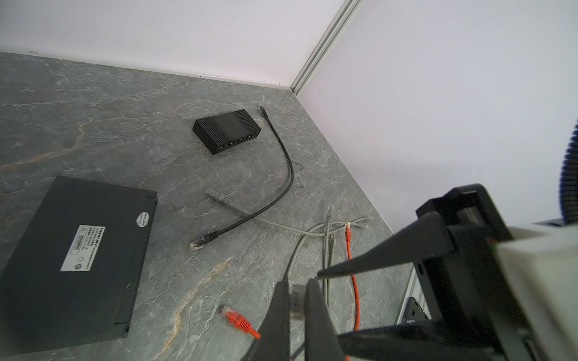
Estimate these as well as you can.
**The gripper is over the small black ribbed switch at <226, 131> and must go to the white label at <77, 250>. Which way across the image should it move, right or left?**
Left.

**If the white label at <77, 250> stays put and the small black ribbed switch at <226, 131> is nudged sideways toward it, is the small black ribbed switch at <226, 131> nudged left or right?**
Left.

